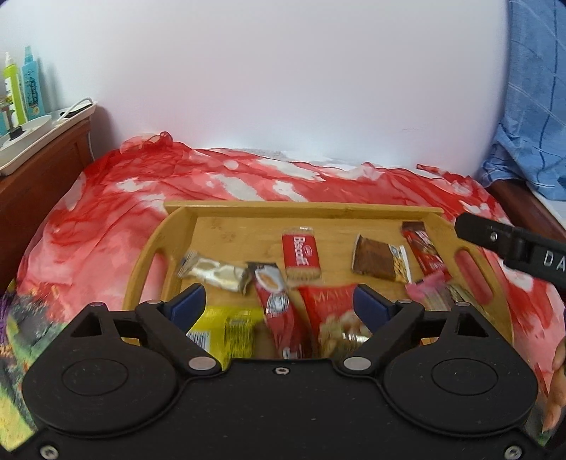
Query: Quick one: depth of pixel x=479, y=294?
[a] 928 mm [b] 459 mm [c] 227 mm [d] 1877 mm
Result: c
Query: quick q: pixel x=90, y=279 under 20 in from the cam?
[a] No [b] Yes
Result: b
